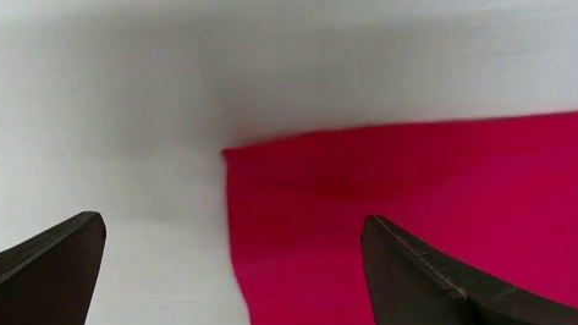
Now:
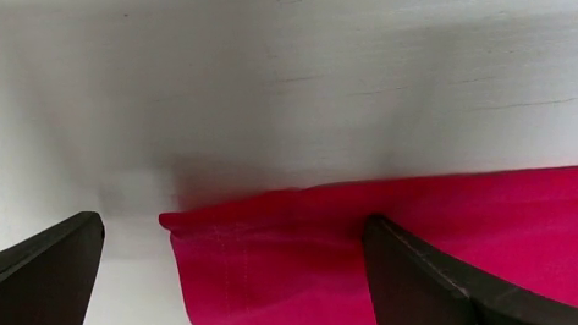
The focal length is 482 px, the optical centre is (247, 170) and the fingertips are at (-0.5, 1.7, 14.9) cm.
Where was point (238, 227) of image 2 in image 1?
[281, 167]
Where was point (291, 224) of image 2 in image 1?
[326, 164]
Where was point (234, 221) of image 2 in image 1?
[278, 160]
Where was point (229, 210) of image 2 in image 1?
[276, 146]
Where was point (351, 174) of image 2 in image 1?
[381, 116]
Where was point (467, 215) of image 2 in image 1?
[480, 156]
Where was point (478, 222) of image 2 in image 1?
[485, 162]
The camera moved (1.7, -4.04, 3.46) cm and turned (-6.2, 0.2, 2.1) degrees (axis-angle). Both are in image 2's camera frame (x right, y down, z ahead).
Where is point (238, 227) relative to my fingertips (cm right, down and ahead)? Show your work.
Same point in image 1: (281, 167)
Lens distortion: small
Corrected for the turn = (281, 167) rotated by (6.2, -0.2, -2.1) degrees = (278, 113)
Disparity in y = 113 − 227 = -114 px
Pixels from centre = 113 − 170 = -57 px
Depth = (focal length × move down − pixels from centre × move ahead) / disparity = (482 × (-4.04) − (-57) × 3.46) / (-114) = (-1947.28 − (-197.22)) / (-114) = -1750.06 / (-114) = 15.4 cm
Right of the camera = (x − centre x) × depth / focal length = (238 − 247) × 15.4 / 482 = -0.3 cm
Down from the camera = (y − centre y) × depth / focal length = (227 − 170) × 15.4 / 482 = 1.8 cm
From the fingertips = (right, down, depth) − fingertips = (-0.3, 1.8, 15.4) − (-0.5, 1.7, 14.9) = (0.2, 0.1, 0.5) cm
Between the fingers? yes
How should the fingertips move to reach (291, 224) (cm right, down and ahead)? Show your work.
Same point in image 1: (326, 164)
Lens distortion: small
Corrected for the turn = (326, 164) rotated by (6.2, -0.2, -2.1) degrees = (324, 109)
Disparity in y = 109 − 224 = -115 px
Pixels from centre = 109 − 170 = -61 px
Depth = (focal length × move down − pixels from centre × move ahead) / disparity = (482 × (-4.04) − (-61) × 3.46) / (-115) = (-1947.28 − (-211.06)) / (-115) = -1736.22 / (-115) = 15.1 cm
Right of the camera = (x − centre x) × depth / focal length = (291 − 247) × 15.1 / 482 = 1.4 cm
Down from the camera = (y − centre y) × depth / focal length = (224 − 170) × 15.1 / 482 = 1.7 cm
From the fingertips = (right, down, depth) − fingertips = (1.4, 1.7, 15.1) − (-0.5, 1.7, 14.9) = (1.9, 0.0, 0.2) cm
Between the fingers? yes
